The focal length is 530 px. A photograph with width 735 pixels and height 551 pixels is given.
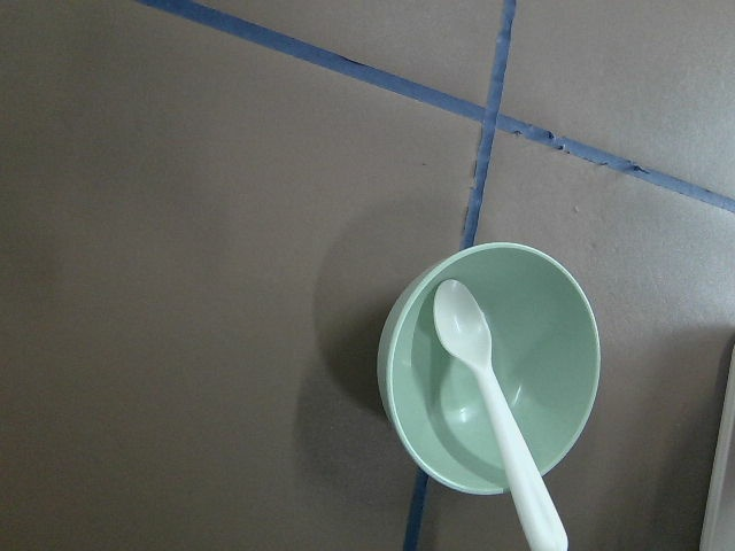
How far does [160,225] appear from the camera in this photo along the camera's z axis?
274 mm

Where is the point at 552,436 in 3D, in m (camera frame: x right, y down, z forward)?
(0.109, 0.093, 0.313)

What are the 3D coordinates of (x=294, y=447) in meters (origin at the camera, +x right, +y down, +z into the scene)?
(-0.041, 0.096, 0.302)

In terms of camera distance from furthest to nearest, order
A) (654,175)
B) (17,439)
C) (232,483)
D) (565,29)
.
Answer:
(654,175)
(565,29)
(232,483)
(17,439)

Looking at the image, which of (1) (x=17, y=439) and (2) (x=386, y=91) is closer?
(1) (x=17, y=439)

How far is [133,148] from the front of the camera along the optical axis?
0.269 m

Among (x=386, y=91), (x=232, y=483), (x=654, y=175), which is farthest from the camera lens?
(x=654, y=175)

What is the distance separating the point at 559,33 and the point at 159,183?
10.90 inches

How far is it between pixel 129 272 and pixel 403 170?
0.164 m

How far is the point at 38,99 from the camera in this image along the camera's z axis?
0.253m

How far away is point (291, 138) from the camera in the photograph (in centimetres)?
29.7

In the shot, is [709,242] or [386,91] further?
[709,242]

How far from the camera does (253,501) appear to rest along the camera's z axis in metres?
0.295

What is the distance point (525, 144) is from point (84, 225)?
0.267m

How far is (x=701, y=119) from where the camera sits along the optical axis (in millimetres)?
407

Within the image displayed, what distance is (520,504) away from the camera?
0.271 meters

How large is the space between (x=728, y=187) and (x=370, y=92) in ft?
1.002

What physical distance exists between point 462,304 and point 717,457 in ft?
0.888

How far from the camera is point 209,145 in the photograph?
282mm

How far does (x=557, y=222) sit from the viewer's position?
0.363 metres

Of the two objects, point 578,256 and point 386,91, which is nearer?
point 386,91

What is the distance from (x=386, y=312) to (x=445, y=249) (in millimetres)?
55

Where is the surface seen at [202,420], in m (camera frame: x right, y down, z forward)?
(-0.088, 0.076, 0.284)
